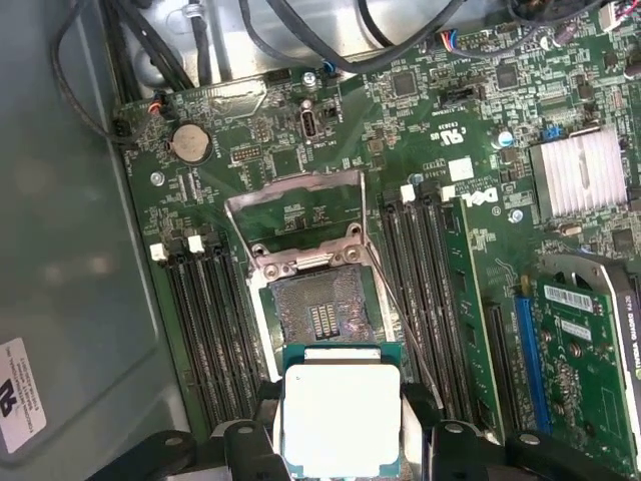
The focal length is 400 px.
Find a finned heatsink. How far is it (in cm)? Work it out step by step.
Position in the image: (579, 177)
Endpoints: (537, 183), (621, 164)
Apparent size = sqrt((621 - 537)^2 + (183 - 164)^2) = 86 px
Actual size ≈ 4.8 cm
Depth = focal length * actual size / apparent size = 400 * 4.8 / 86 = 22.3 cm
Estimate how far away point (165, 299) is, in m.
0.23
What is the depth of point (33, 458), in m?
0.12
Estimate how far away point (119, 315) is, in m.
0.19
